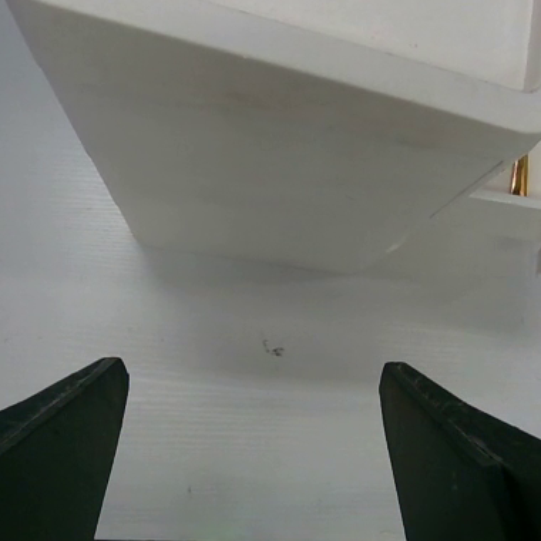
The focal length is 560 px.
Q: How big is the gap between the gripper tips and the box at (293, 143)? Spell it out.
A: Ten centimetres
